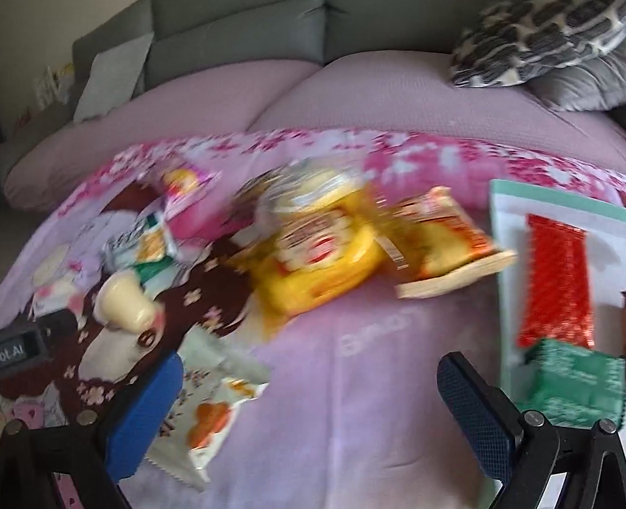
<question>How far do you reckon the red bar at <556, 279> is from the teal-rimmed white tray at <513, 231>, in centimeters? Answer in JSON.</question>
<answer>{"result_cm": 5.8}</answer>
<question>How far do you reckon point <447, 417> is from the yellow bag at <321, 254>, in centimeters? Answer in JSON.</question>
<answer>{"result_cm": 10.9}</answer>
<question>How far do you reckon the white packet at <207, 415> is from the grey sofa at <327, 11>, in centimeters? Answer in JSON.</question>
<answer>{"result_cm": 102.3}</answer>
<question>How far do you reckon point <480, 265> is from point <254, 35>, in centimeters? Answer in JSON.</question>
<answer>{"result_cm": 98.8}</answer>
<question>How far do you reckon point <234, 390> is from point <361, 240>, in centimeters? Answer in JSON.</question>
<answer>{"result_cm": 10.4}</answer>
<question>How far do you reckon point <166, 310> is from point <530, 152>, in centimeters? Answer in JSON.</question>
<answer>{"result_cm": 39.4}</answer>
